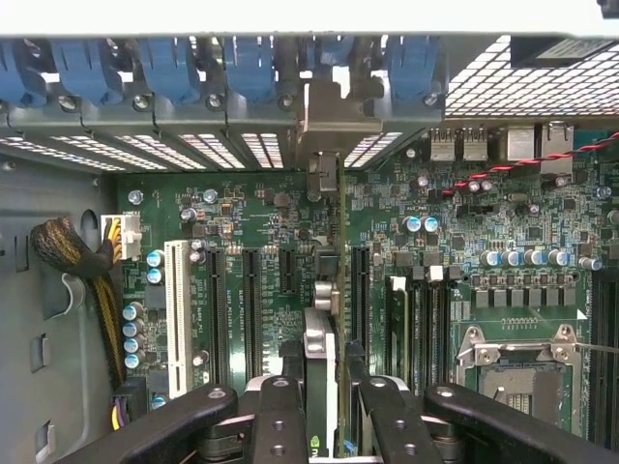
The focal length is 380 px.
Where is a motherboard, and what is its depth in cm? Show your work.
Position in the image: (469, 275)
Opposite edges: (123, 294), (593, 294)
Apparent size = 593 - 123 = 470 px
Physical size ≈ 27.4 cm
Depth = focal length · physical size / apparent size = 380 · 27.4 / 470 = 22.2 cm
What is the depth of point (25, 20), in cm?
6.4
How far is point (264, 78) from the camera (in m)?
0.09
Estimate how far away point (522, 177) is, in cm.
22.0
